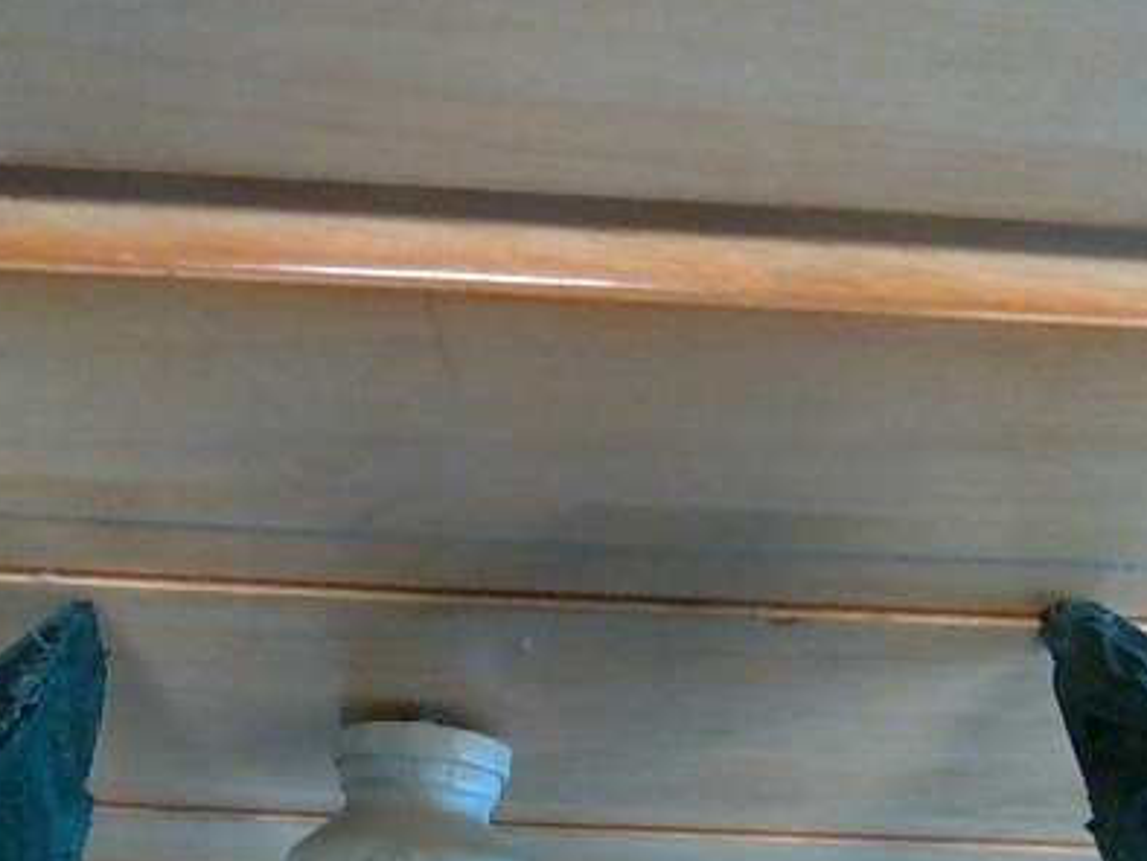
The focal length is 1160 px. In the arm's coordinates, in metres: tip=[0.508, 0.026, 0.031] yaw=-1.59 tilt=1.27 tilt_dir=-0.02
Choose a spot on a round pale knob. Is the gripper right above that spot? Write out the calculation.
Round pale knob: pixel (411, 847)
Spot straight below the gripper: (559, 631)
Gap right in the picture ≈ -0.013 m
Gap up in the picture ≈ -0.011 m
Picture right, in the arm's axes = (cos(yaw), sin(yaw)) = (cos(-1.59), sin(-1.59)) = (-0.019, -1.000)
Picture up, in the arm's axes = (-sin(yaw), cos(yaw)) = (1.000, -0.019)
Move = gap right × picture right + gap up × picture up = -0.013 × (-0.019, -1.000) + (-0.011) × (1.000, -0.019) = (-0.011, 0.013) m
New position = tip + move = (0.508, 0.026) + (-0.011, 0.013) = (0.497, 0.039) m
Distance to move = √((-0.011)² + 0.013²) = 0.017 m
Lined up (within 0.02 m)? 0.017 < 0.02, so yes
